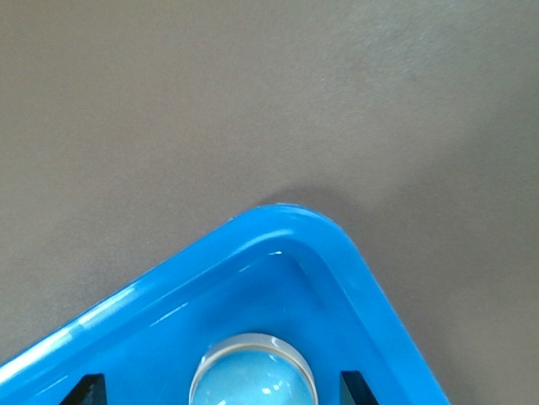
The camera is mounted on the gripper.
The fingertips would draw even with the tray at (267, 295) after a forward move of 0.042 m.
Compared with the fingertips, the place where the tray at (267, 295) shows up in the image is higher.
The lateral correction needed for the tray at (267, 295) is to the right.
